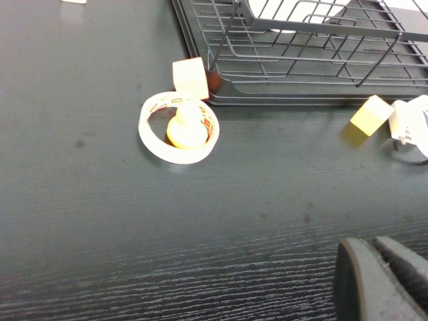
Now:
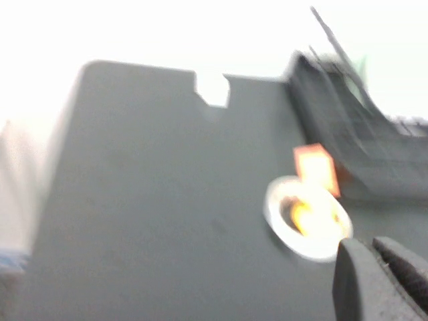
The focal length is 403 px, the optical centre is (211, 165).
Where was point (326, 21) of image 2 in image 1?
out of view
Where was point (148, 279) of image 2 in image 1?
out of view
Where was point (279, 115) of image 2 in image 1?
[151, 13]
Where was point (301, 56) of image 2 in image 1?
out of view
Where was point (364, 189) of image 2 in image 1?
[237, 95]
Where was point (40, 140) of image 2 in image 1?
out of view
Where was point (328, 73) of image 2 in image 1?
out of view
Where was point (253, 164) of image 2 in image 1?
[122, 71]
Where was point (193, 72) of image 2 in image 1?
out of view
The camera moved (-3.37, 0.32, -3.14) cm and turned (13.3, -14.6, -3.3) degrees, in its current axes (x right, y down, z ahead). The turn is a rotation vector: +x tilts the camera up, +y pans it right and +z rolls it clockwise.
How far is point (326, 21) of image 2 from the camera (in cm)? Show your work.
In image 1: out of view, so can't triangulate
Depth: about 67.5 cm
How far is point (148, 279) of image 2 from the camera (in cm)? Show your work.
In image 1: out of view, so can't triangulate
Depth: about 41.9 cm
